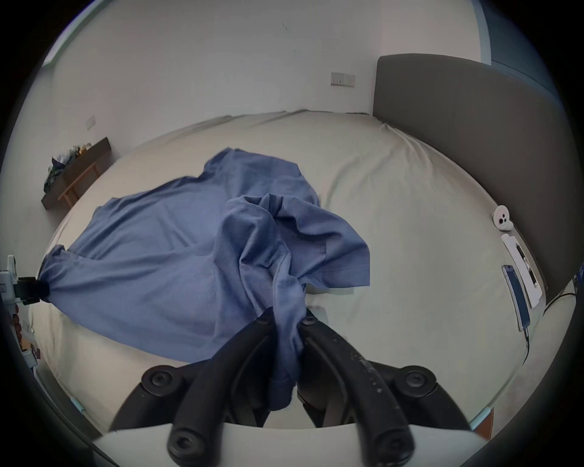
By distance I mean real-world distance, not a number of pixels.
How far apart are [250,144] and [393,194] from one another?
1.453 ft

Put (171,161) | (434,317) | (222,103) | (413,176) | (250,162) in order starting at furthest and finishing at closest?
1. (222,103)
2. (171,161)
3. (413,176)
4. (250,162)
5. (434,317)

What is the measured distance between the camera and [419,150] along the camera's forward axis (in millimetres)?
517

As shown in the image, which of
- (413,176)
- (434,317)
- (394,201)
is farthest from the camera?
(413,176)

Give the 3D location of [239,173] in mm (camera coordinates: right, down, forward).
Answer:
(-99, -113, 300)

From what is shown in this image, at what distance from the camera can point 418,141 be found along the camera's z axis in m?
0.626

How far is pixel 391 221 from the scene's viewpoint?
25.0cm

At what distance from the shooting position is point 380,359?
126 mm

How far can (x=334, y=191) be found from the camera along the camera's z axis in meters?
0.302

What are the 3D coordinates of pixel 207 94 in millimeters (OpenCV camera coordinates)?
(-576, -956, 831)

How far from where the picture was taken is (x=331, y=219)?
0.540 ft

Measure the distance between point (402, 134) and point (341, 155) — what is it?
1.959 ft

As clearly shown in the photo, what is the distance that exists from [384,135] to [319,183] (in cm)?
58.7

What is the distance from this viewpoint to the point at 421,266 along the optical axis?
19.2 centimetres

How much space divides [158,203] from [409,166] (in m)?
0.639

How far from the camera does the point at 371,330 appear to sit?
0.148 meters

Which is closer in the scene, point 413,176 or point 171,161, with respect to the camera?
point 413,176

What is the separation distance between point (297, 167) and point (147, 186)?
16.70 inches

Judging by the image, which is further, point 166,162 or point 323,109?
point 323,109

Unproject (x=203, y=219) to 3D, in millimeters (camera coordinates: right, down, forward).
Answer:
(-137, -23, 244)

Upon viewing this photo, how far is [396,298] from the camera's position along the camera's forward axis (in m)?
0.168

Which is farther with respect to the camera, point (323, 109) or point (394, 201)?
point (323, 109)

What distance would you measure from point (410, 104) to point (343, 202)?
2.984 feet
